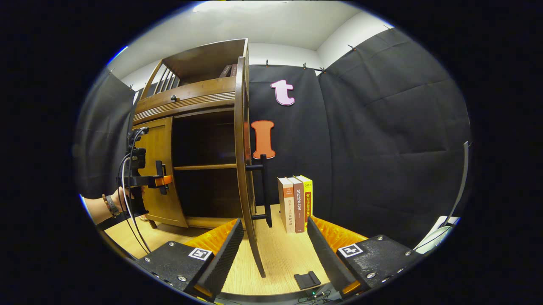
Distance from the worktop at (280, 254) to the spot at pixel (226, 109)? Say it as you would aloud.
Sixty-five centimetres.
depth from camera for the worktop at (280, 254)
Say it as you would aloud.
Thirty-nine centimetres.
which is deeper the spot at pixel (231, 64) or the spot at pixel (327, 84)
The spot at pixel (327, 84).
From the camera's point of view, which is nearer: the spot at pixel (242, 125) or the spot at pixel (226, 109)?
The spot at pixel (242, 125).
